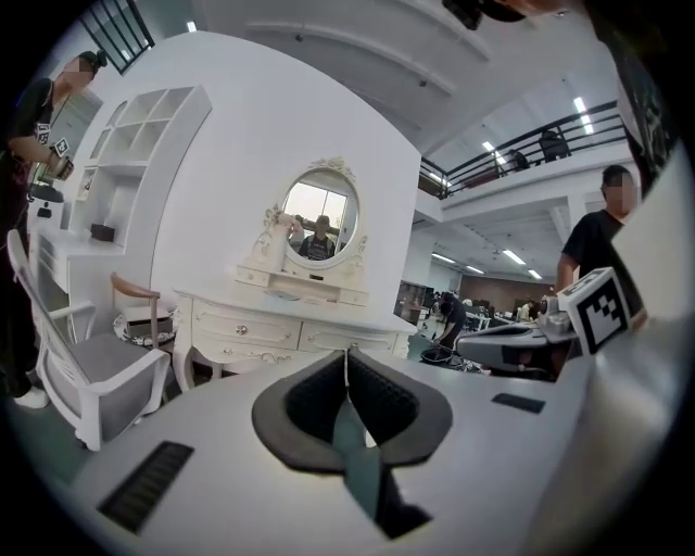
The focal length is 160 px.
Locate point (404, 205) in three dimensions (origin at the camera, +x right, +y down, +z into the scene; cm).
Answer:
(41.8, -50.4, 109.2)

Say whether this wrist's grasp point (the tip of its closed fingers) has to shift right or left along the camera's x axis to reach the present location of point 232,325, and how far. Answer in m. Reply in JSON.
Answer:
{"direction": "left", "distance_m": 0.383}

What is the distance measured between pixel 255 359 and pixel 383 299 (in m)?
0.832

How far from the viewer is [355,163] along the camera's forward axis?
0.932 m

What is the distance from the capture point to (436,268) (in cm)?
529.3

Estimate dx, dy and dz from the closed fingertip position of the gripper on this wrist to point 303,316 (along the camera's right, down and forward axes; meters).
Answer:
(-0.157, 0.090, 0.438)

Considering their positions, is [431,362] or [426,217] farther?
[426,217]

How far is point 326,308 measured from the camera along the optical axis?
0.668 metres

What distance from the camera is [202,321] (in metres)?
0.435

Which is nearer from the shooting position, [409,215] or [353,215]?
[353,215]

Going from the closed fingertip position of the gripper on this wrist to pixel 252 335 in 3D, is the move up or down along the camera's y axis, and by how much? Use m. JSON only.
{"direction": "down", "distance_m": 0.148}

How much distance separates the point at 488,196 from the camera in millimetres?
2202

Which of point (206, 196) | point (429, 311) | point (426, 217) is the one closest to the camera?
point (206, 196)

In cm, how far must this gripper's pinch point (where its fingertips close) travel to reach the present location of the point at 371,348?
55.5

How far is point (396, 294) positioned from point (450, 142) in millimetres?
3731

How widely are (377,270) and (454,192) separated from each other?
143.14 inches

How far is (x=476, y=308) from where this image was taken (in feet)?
15.403

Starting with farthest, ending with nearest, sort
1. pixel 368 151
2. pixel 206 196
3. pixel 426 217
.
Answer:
pixel 426 217 > pixel 368 151 > pixel 206 196

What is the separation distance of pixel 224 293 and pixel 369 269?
0.786 metres

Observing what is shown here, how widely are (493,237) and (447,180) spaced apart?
182.1 centimetres

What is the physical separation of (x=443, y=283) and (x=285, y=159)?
19.973 ft

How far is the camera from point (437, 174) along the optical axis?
328.2cm

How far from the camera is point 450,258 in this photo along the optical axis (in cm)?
499.9

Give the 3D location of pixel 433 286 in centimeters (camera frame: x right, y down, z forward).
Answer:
(304.5, 37.5, 530.7)

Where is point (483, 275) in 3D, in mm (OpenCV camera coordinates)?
(5320, -5, 5257)

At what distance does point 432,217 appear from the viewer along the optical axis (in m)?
3.107

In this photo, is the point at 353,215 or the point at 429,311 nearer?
the point at 353,215
